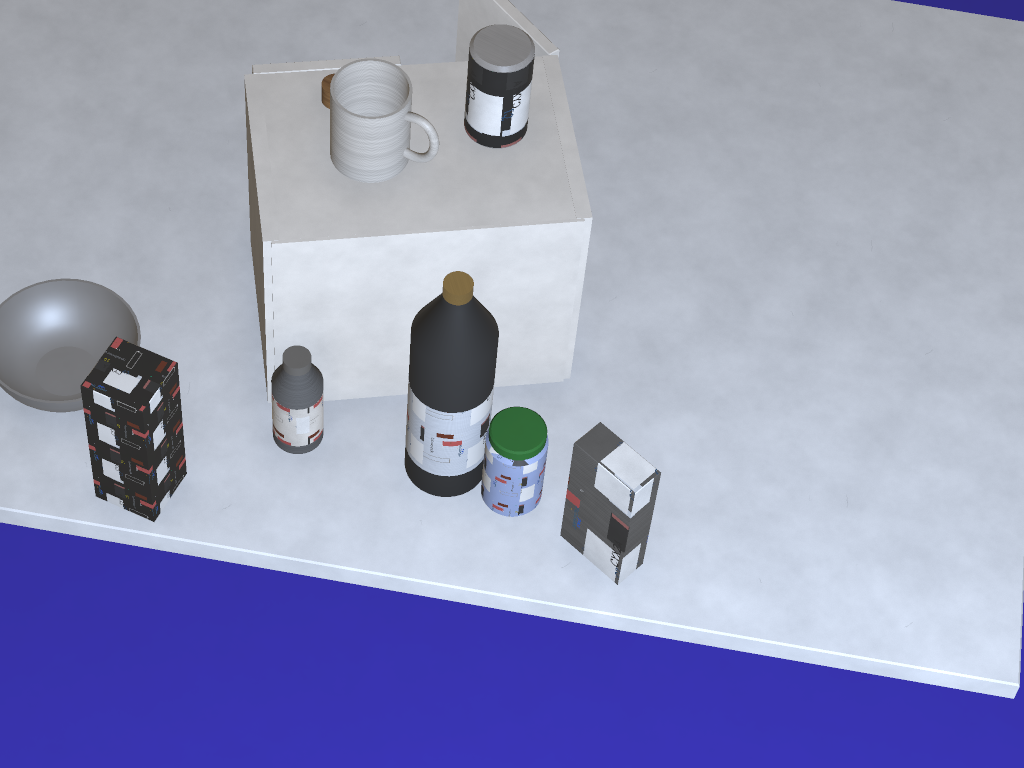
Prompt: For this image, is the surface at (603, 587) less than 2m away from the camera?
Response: no

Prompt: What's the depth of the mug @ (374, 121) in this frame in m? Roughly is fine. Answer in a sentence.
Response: It's 2.4m away.

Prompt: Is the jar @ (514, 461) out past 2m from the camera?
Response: yes

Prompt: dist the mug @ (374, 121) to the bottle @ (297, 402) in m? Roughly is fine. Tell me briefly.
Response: Roughly 0.3m in a straight line.

